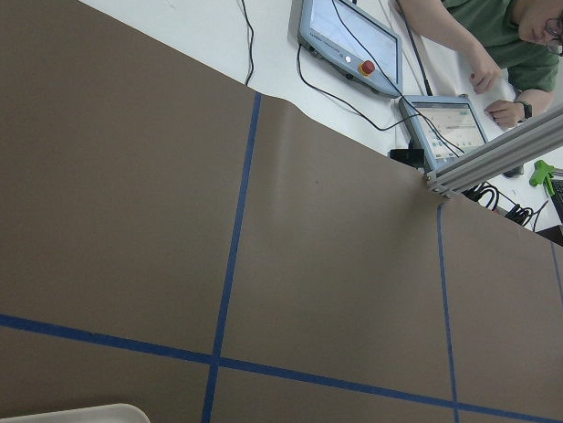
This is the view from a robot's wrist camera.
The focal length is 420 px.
Q: Which sits in front relative to the camera, the spot at 317,219 or the spot at 125,322?
A: The spot at 125,322
Q: Give me the range from the camera to the spot at 94,383. (Unit: millimeters)
A: 400 millimeters
Q: How far apart are the spot at 362,287 and the spot at 94,383 in real space, point to point, in millimeters?
A: 377 millimeters
Q: How far away from the viewer does the spot at 358,375 sit, in millimeters?
A: 566 millimeters
Q: how far is it the spot at 125,322 to the spot at 486,190
(Unit: millimeters)
A: 865 millimeters
Q: How far is the spot at 362,287 from me, looking through this camera, in millimeters?
A: 626 millimeters
